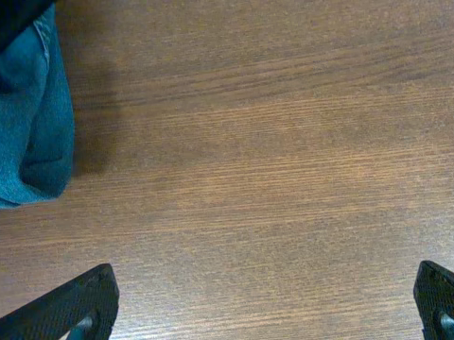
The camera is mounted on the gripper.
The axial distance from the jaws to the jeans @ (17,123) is 12.0 cm.
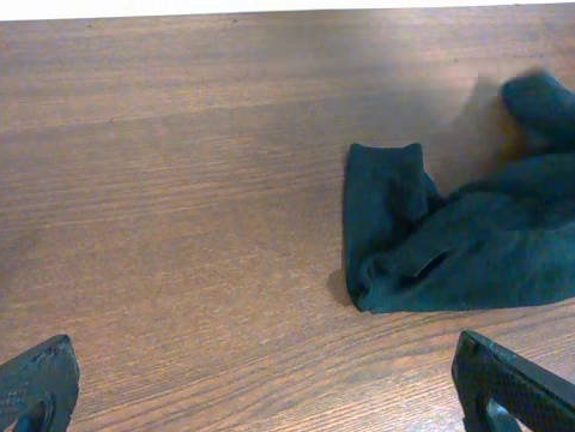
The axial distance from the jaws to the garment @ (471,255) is 21.5 cm.
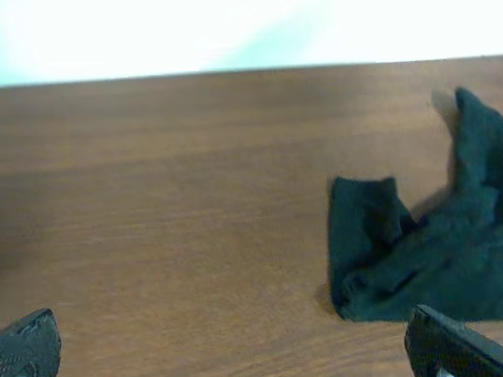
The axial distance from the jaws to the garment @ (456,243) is 23.9 cm.
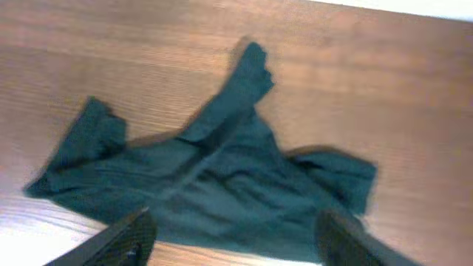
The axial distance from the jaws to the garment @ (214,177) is 21.5 cm.
